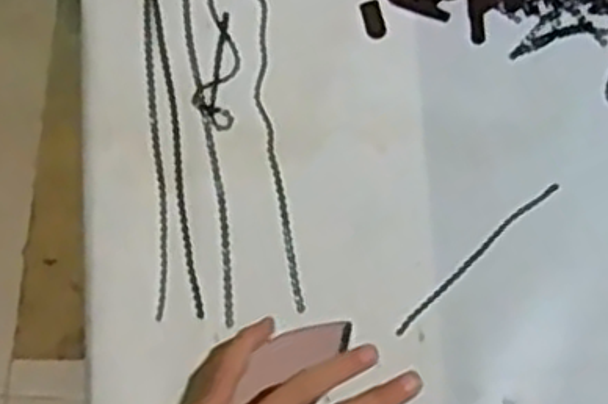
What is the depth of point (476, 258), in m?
0.635
